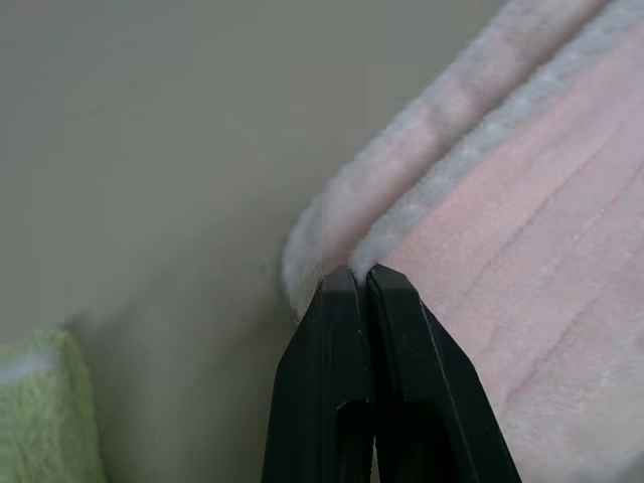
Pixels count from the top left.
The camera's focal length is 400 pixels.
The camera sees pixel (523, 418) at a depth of 4.0 inches.
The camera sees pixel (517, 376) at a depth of 4.1 inches.
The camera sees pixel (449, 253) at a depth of 4.4 inches.
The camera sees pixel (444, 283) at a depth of 4.3 inches.
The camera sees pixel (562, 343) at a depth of 4.2 inches.
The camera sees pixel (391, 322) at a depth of 2.7 inches.
